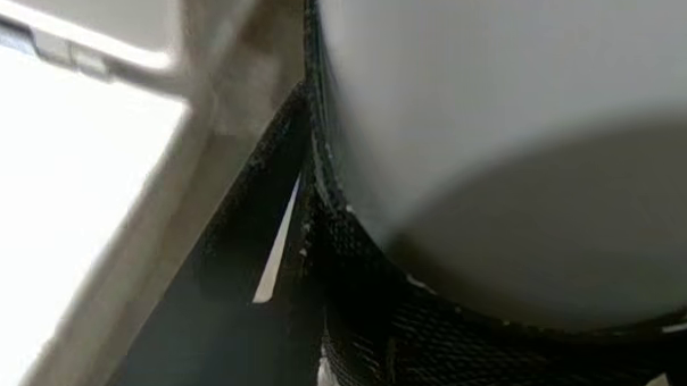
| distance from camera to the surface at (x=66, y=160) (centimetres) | 45 |
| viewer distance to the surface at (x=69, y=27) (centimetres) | 43 |
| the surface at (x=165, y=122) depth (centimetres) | 47 |
